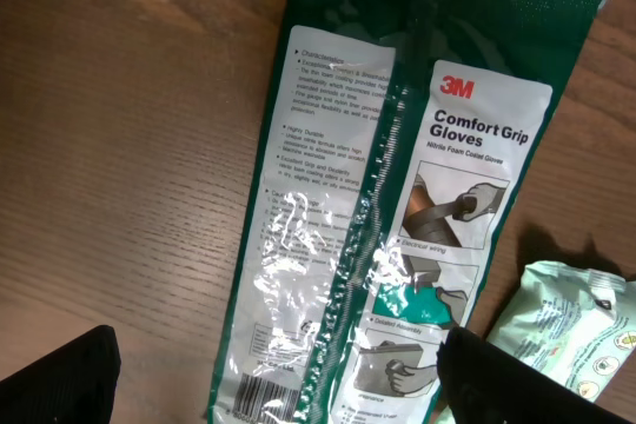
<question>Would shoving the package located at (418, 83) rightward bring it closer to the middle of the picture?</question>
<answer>no</answer>
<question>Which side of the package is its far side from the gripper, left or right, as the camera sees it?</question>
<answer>right</answer>
